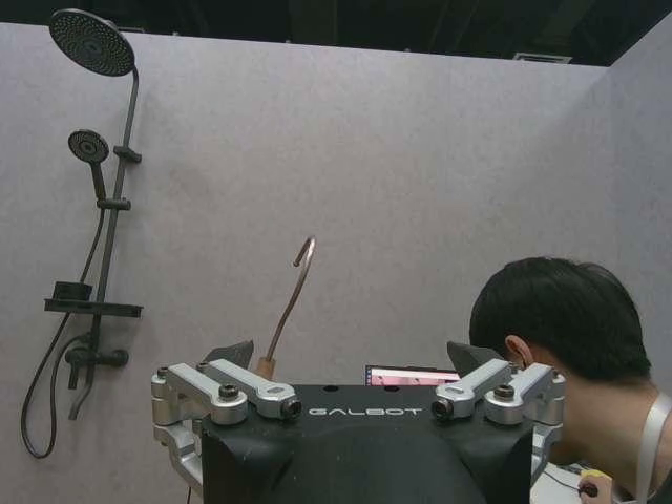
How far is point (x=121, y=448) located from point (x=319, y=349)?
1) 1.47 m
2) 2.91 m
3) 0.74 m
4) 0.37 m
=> 3
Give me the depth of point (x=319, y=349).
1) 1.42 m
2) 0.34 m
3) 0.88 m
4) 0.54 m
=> 1
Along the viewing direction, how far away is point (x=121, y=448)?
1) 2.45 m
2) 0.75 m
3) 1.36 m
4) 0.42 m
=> 3
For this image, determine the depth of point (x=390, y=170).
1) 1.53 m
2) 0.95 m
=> 1
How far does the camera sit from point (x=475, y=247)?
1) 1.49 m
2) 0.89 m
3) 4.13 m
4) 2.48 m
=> 1
